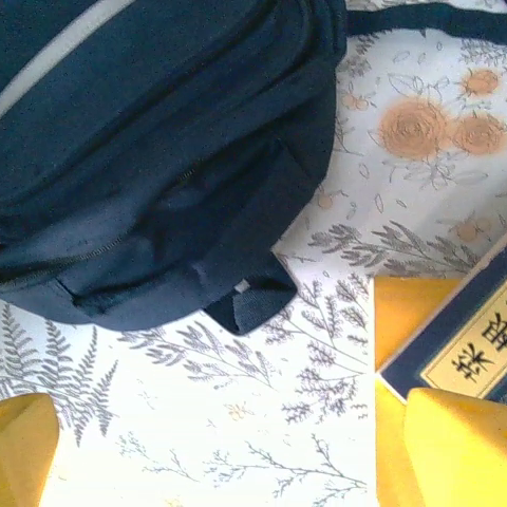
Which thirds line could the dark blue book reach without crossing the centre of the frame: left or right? right
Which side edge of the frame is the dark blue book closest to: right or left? right
